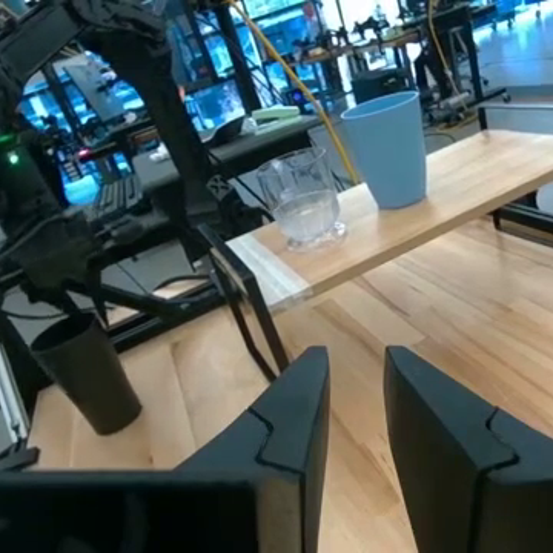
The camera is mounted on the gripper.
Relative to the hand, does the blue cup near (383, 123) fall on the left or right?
Right
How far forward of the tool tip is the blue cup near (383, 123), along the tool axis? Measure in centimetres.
40.1 centimetres
